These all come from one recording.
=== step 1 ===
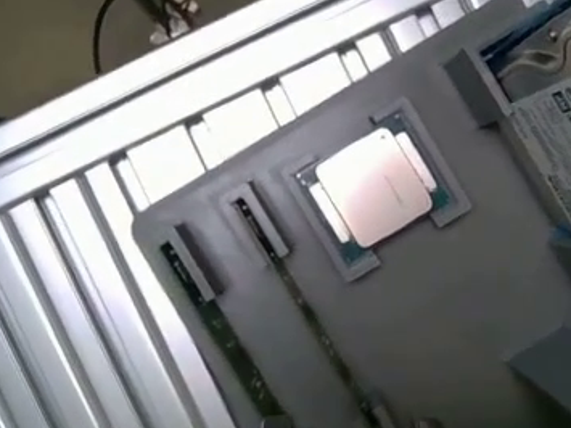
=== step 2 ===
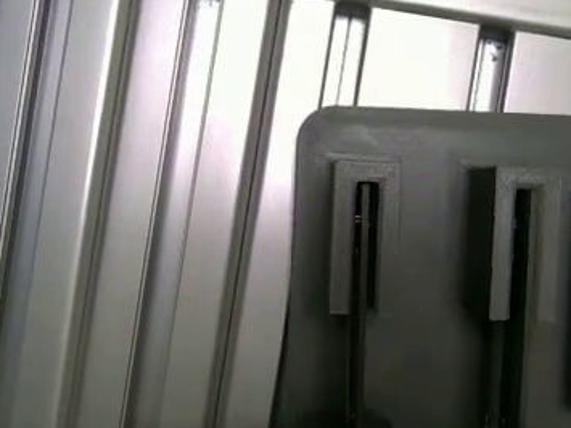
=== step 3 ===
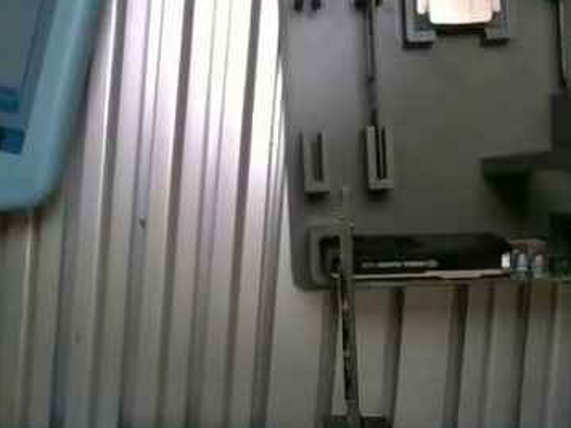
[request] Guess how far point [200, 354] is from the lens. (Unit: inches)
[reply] 15.2
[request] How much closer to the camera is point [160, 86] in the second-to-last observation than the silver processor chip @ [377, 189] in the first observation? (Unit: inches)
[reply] 4.0
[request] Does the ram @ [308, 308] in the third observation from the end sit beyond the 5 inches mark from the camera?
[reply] Yep
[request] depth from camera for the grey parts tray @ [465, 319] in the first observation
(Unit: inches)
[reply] 11.2
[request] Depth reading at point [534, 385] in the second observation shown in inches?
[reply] 6.5
